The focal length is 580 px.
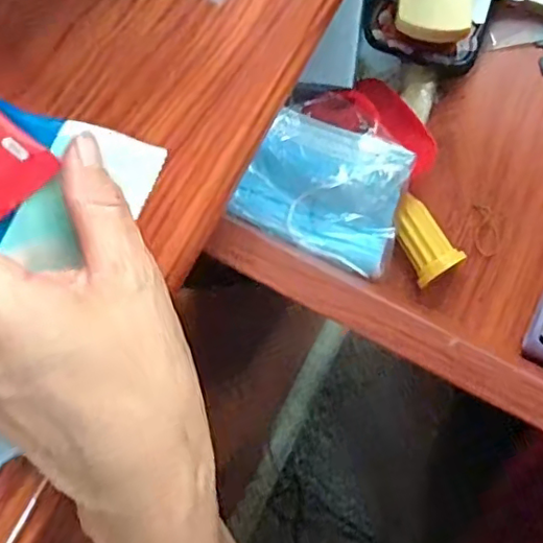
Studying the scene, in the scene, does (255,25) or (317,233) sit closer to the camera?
(255,25)

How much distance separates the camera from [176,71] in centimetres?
26.0

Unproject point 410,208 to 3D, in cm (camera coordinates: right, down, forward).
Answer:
(9.1, -4.1, 37.3)

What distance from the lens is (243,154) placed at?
0.259 metres

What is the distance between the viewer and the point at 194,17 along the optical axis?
0.257m

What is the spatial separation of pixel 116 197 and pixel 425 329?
0.149 m

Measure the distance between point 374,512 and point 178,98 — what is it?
0.902 meters

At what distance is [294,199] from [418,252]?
0.085 metres

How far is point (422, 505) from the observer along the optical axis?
3.328 feet

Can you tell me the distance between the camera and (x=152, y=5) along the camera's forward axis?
0.261 metres

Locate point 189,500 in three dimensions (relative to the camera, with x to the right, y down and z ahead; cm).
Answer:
(-2.3, 7.6, 24.6)

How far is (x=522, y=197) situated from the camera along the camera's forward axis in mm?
370

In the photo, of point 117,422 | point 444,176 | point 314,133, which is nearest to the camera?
point 117,422

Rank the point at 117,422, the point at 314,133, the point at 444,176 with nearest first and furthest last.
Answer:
the point at 117,422, the point at 314,133, the point at 444,176

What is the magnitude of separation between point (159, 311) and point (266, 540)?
822 mm

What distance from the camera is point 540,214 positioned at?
14.45 inches

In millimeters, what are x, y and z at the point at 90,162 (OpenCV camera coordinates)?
(-66, -45, 246)

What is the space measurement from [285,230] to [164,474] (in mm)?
152

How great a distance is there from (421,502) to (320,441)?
19.1cm

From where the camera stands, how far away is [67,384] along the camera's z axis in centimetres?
22.3

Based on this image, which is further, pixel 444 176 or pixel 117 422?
pixel 444 176

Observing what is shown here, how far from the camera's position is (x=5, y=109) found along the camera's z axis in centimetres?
25.7
